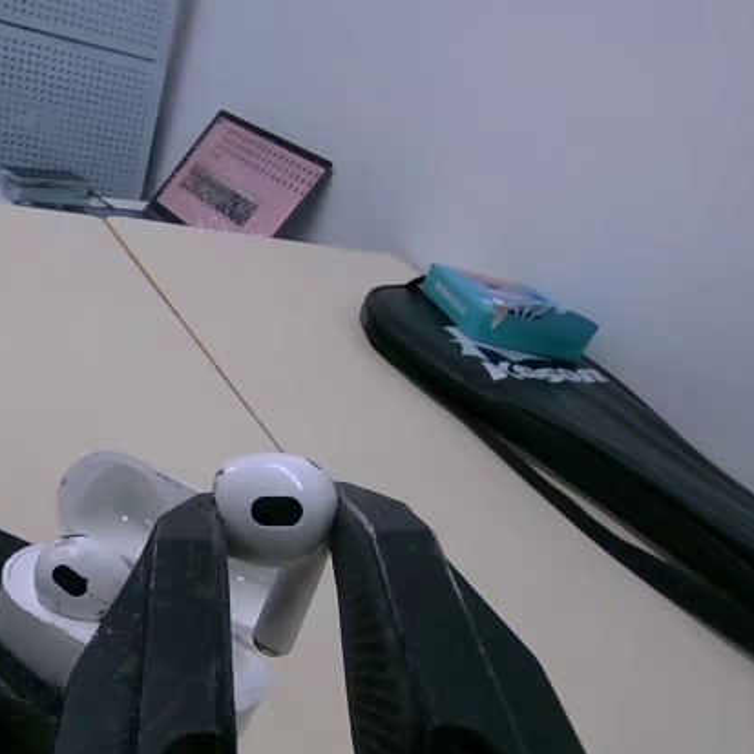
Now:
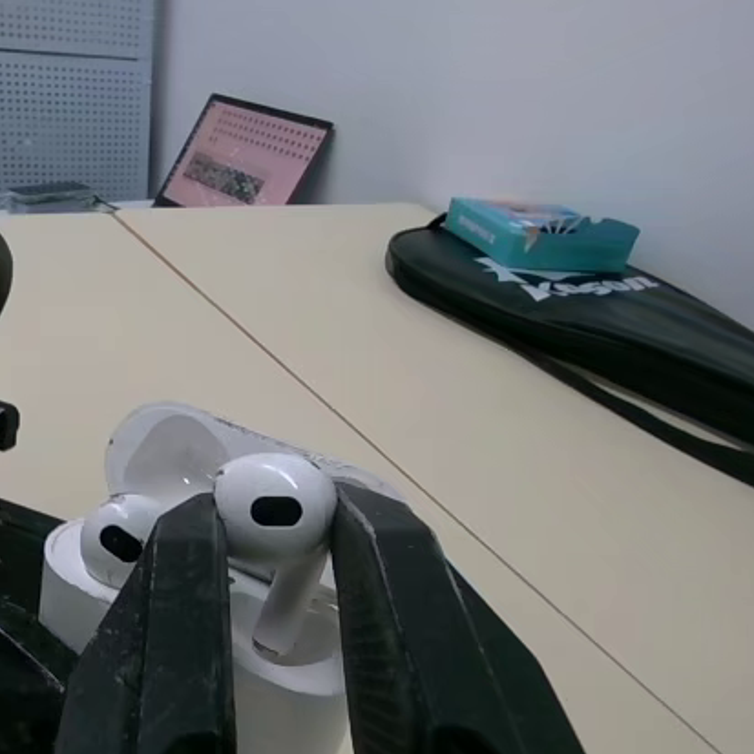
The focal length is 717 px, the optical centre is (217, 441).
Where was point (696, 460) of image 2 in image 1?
[612, 558]
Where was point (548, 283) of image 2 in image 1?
[507, 363]
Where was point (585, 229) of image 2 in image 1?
[549, 317]
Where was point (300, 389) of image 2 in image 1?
[259, 433]
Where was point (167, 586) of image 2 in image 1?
on the gripper
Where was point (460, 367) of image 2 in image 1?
[413, 433]
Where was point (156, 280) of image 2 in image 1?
[137, 297]
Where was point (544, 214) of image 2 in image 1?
[515, 295]
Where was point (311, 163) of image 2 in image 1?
[305, 197]
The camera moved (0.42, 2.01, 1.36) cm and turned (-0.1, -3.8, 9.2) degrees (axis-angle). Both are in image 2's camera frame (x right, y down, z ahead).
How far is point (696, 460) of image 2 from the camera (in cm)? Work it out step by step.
Same point in image 1: (612, 558)
Lens distortion: small
Corrected for the turn = (612, 558) rotated by (0.1, 3.8, -9.2) degrees = (691, 490)
Shift in y = 490 - 460 = 30 px
Pixels from centre = 490 - 441 = 49 px
Depth = (focal length * move down - pixels from centre * move ahead) / shift = (717 * 2.01 - 49 * 1.36) / 30 = (1441.17 - 66.64) / 30 = 1374.53 / 30 = 45.8 cm
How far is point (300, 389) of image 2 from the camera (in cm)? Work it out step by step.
Same point in image 1: (259, 433)
Lens distortion: small
Corrected for the turn = (259, 433) rotated by (0.1, 3.8, -9.2) degrees = (305, 421)
Shift in y = 421 - 389 = 32 px
Pixels from centre = 421 - 441 = -20 px
Depth = (focal length * move down - pixels from centre * move ahead) / shift = (717 * 2.01 - (-20) * 1.36) / 32 = (1441.17 - (-27.2)) / 32 = 1468.37 / 32 = 45.9 cm
